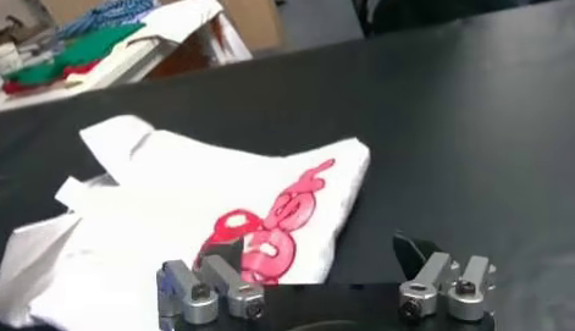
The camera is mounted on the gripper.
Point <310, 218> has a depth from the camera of 25 cm.
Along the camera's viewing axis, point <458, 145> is 31 cm out.
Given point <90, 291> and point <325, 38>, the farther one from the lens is point <325, 38>.
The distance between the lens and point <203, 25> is 119 cm.
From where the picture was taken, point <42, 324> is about 31 cm away.
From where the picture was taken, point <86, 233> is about 31 cm away.
